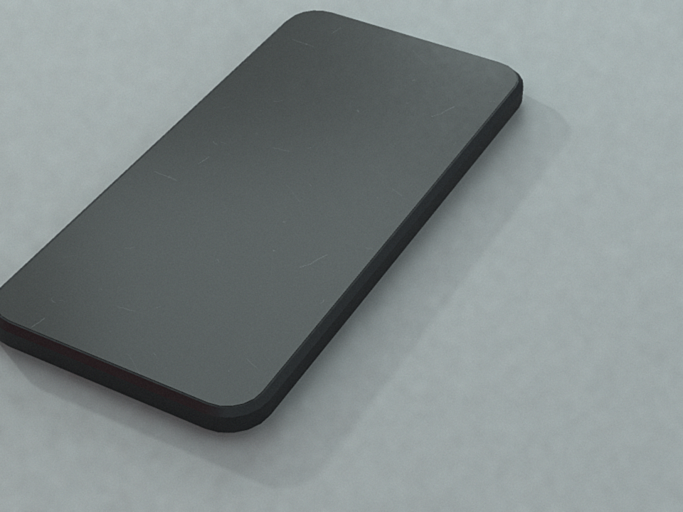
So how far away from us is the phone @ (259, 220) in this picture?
about 41.2 centimeters
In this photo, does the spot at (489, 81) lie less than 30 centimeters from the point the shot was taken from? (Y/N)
N
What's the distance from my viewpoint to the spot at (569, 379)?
about 38.1 centimeters
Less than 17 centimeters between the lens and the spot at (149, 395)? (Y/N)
N
